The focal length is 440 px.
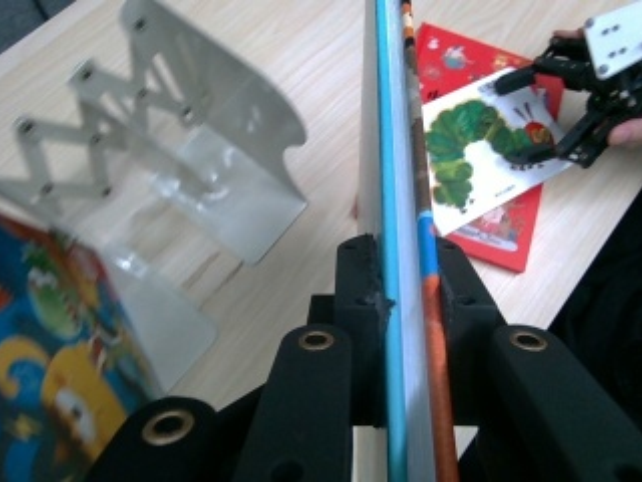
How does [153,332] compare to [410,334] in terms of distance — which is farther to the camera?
[153,332]

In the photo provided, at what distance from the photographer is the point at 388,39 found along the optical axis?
0.390 feet

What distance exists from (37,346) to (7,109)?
308 millimetres

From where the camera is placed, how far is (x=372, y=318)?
0.076m

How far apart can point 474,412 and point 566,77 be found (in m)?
0.429

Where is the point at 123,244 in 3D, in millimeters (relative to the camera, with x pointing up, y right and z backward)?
(-3, -183, -419)

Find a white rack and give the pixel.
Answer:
(173,159)

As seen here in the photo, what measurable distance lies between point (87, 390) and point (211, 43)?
0.766 feet

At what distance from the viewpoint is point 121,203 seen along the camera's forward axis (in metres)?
0.429

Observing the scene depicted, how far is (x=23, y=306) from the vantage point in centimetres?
27.2

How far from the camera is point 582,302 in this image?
0.481 m

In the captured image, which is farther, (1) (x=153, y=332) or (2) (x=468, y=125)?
(2) (x=468, y=125)

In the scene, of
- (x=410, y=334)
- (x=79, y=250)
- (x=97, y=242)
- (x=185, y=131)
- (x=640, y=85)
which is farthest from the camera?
(x=185, y=131)

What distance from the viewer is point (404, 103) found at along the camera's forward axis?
105 mm

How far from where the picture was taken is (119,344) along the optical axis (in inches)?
14.06

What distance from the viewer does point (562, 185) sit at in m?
0.442

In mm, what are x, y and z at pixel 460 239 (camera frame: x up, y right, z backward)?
(1, 136, -413)

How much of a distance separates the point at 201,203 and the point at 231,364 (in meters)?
0.154
